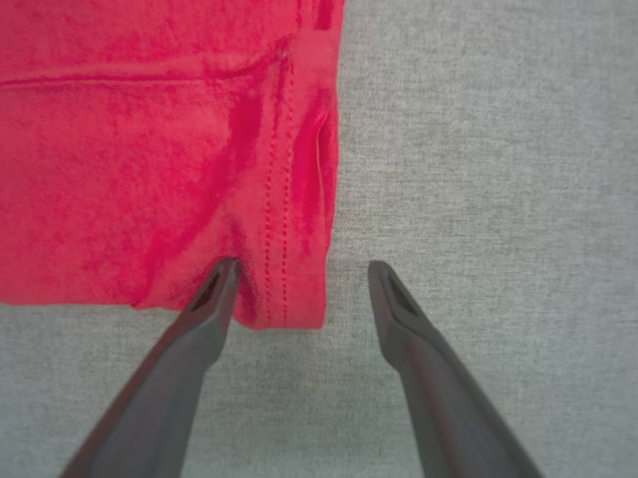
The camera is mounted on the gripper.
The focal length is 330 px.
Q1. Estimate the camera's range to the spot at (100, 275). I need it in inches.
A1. Maybe 4.1 in.

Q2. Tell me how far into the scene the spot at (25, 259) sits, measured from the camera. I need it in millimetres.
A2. About 99 mm.

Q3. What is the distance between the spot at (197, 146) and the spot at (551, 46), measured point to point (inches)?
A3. Around 5.3 in, point to point.

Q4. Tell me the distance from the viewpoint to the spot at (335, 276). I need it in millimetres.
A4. About 117 mm from the camera.

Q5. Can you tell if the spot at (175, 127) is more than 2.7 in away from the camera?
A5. yep

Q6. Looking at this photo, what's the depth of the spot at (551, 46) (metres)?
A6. The spot at (551, 46) sits about 0.125 m away.

